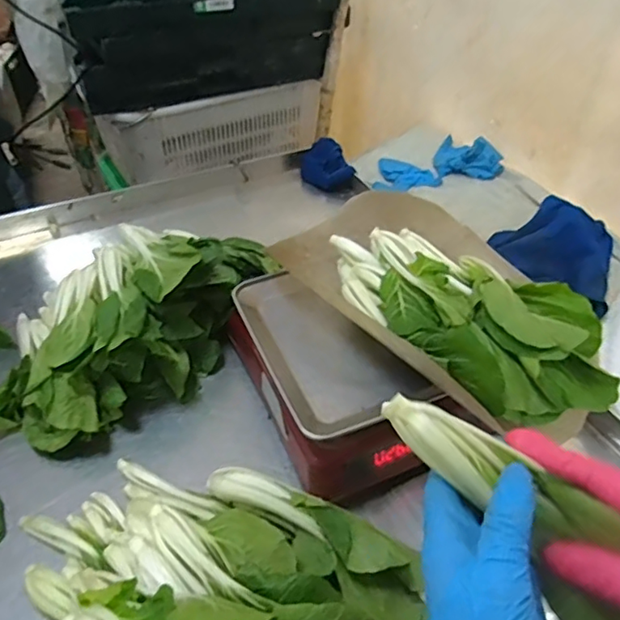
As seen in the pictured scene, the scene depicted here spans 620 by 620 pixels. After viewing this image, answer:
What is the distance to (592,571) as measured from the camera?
29.7 cm

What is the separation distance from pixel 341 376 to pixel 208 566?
0.728ft

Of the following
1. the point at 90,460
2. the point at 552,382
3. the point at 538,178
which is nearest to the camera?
the point at 552,382

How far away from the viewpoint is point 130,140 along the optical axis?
1306 mm

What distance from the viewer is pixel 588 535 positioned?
30.1 cm

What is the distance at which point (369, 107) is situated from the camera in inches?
56.79

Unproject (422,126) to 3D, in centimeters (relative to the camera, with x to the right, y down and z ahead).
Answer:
(25.3, -41.3, 126.7)

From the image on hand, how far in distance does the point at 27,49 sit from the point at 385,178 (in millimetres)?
1095

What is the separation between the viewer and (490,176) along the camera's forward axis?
3.469 feet

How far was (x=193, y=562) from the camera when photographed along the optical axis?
1.579 ft

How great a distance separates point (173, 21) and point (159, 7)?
0.125 ft

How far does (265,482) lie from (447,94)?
935mm

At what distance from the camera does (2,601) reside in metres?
0.551

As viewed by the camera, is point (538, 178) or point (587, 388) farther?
point (538, 178)

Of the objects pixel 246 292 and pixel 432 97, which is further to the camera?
pixel 432 97

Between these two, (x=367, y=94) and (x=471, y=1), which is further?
(x=367, y=94)

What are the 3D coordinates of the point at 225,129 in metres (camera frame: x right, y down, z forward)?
(-0.215, -0.461, 1.438)

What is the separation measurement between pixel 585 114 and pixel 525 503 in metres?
0.803

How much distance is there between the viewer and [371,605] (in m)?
0.493

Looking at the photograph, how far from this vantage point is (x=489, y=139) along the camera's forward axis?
3.555 feet

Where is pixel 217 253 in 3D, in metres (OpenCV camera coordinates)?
(-0.117, -0.072, 0.718)

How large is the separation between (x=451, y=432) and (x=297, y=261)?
1.392 ft

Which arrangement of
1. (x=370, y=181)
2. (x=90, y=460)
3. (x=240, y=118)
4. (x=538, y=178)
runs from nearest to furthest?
(x=90, y=460), (x=538, y=178), (x=370, y=181), (x=240, y=118)
